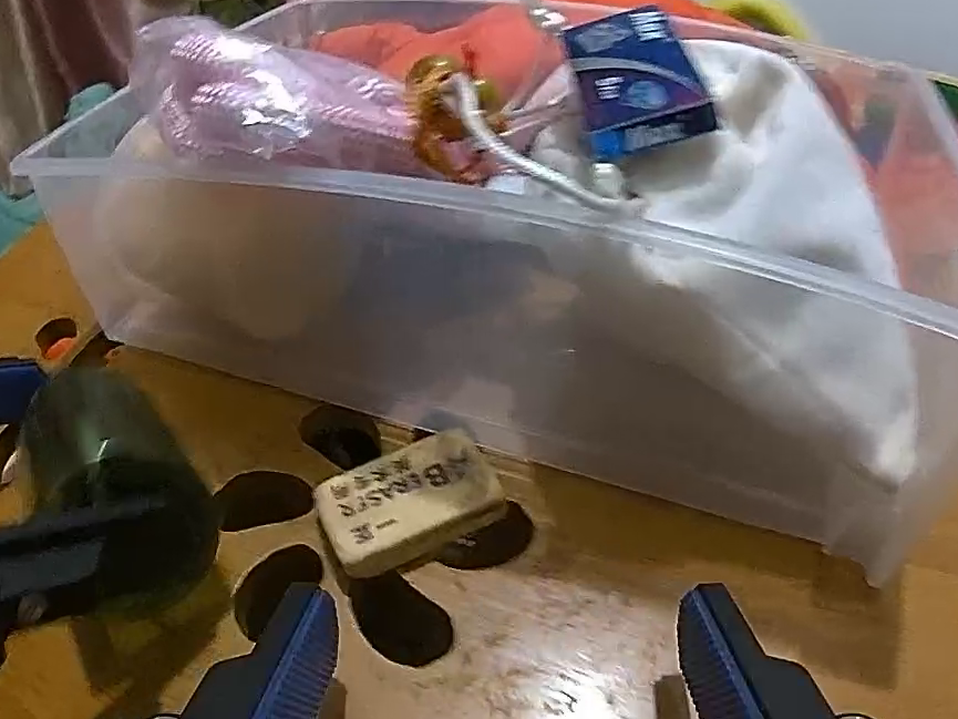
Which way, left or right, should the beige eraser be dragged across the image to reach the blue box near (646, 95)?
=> right
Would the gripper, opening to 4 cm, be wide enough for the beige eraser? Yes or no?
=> yes
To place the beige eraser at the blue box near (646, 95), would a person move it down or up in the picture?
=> up
